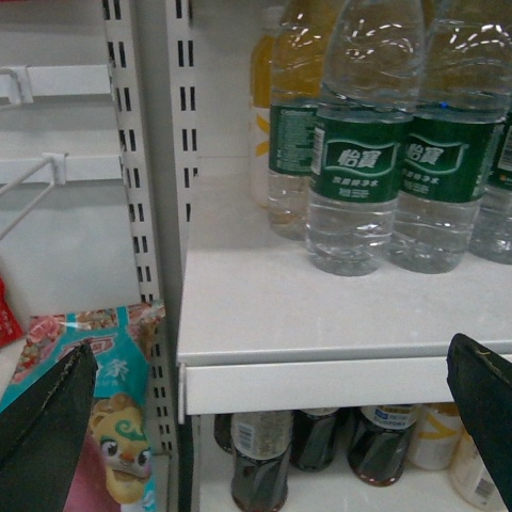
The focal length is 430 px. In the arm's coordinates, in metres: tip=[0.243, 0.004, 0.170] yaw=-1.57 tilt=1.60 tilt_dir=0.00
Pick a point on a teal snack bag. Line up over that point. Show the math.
Teal snack bag: pixel (112, 480)
Spot straight below the gripper: below the image
Gap right in the image ≈ -0.122 m
Gap up in the image ≈ 0.177 m
Image right, in the arm's axes = (cos(yaw), sin(yaw)) = (cos(-1.57), sin(-1.57)) = (0.001, -1.000)
Image up, in the arm's axes = (-sin(yaw), cos(yaw)) = (1.000, 0.001)
Move = gap right × image right + gap up × image up = -0.122 × (0.001, -1.000) + 0.177 × (1.000, 0.001) = (0.177, 0.122) m
Goal = tip + move = (0.243, 0.004) + (0.177, 0.122) = (0.420, 0.126) m
Distance to move = √(0.177² + 0.122²) = 0.215 m
Lined up already (within 0.02 m)? 0.215 ≥ 0.02, so no
